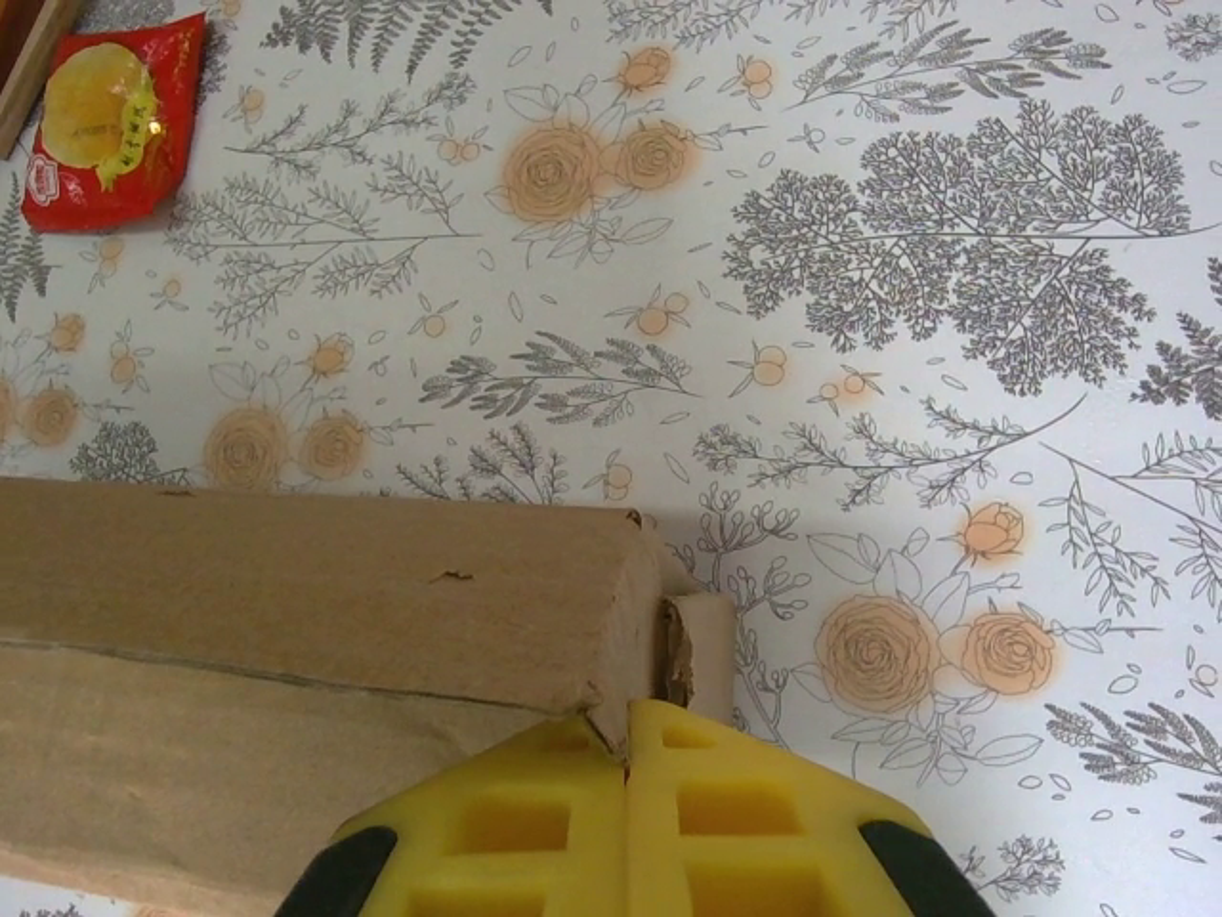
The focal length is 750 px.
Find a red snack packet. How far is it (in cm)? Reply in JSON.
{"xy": [111, 144], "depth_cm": 33.5}
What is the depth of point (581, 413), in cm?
28.4
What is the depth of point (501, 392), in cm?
29.2
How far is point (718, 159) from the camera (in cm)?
28.8
